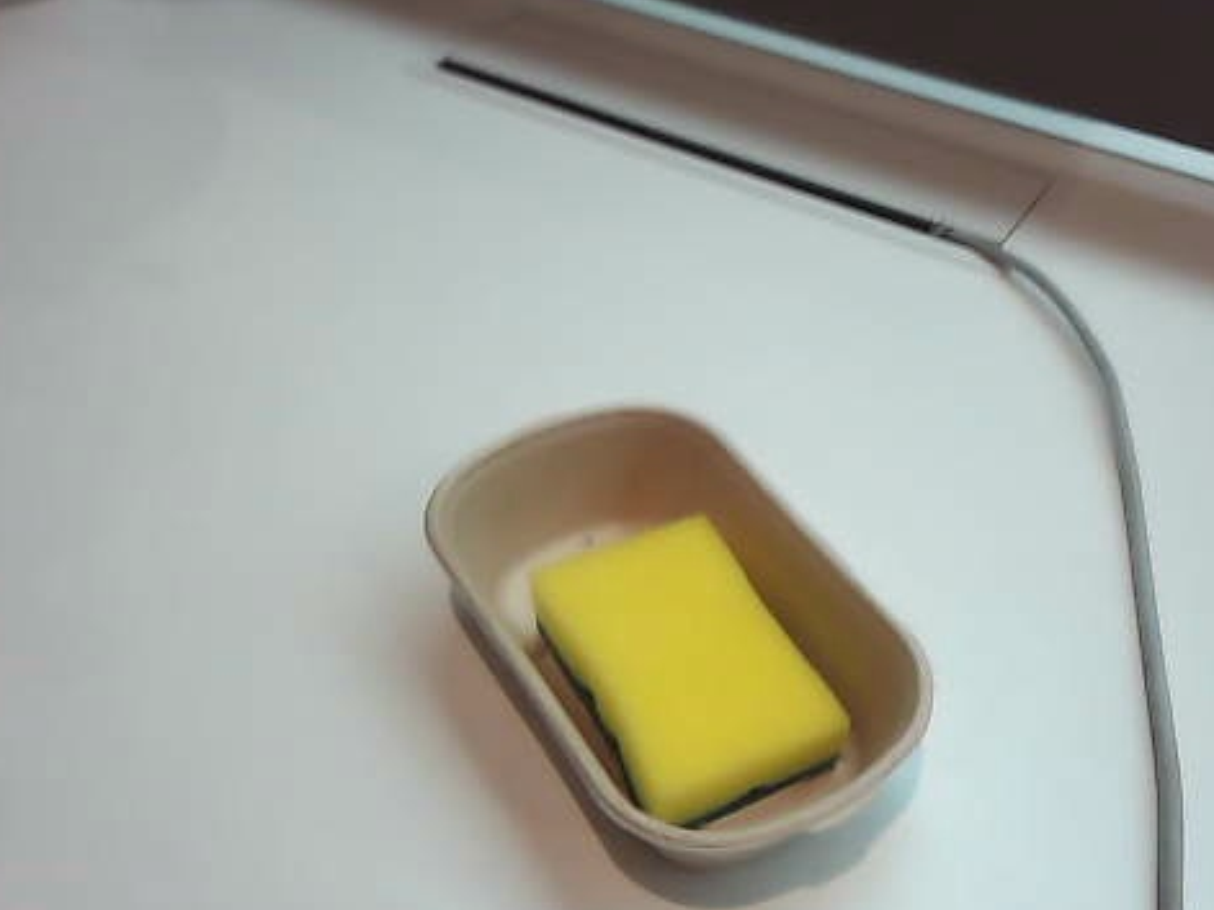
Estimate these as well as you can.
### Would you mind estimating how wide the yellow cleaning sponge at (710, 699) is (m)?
0.07

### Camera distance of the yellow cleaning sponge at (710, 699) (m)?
0.37

